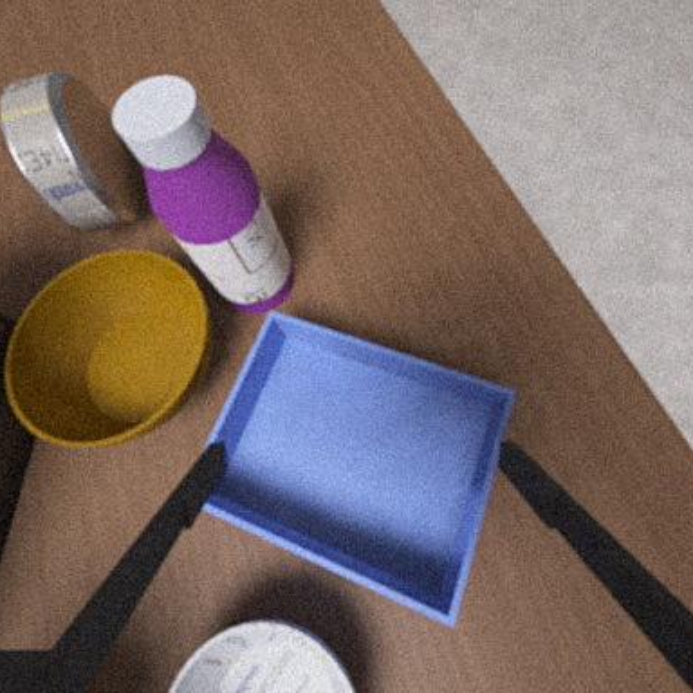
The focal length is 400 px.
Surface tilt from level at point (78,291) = 73°
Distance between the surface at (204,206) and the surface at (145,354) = 12.0 centimeters
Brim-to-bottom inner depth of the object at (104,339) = 3.7 centimeters
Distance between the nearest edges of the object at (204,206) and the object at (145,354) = 0.7 centimeters
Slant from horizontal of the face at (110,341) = 1°
